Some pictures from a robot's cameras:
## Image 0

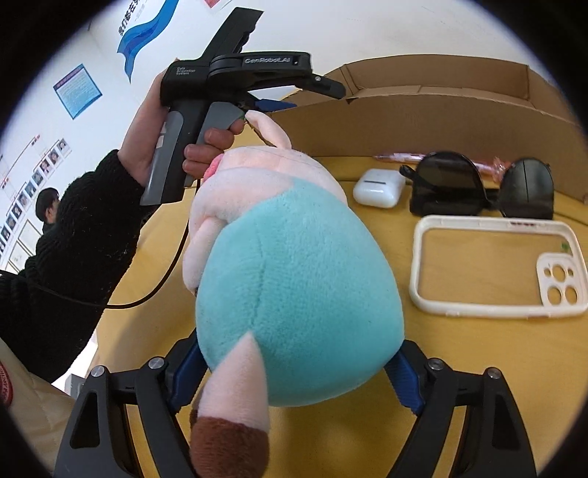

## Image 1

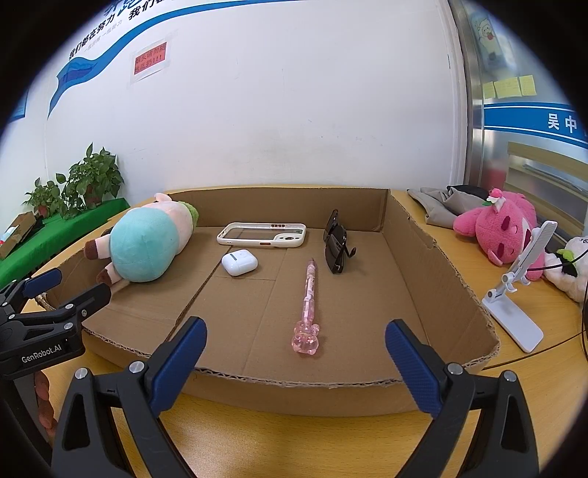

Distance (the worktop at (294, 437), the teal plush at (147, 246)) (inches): 9.9
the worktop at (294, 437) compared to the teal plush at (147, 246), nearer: worktop
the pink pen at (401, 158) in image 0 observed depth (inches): 8.7
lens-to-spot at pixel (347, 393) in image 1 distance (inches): 3.8
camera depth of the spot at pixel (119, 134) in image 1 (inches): 32.3
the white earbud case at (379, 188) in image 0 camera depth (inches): 7.4
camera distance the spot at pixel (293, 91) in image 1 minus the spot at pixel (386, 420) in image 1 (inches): 22.4
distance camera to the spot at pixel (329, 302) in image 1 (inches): 9.5
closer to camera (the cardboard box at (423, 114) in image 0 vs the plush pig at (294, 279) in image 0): plush pig
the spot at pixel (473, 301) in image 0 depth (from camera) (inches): 4.7
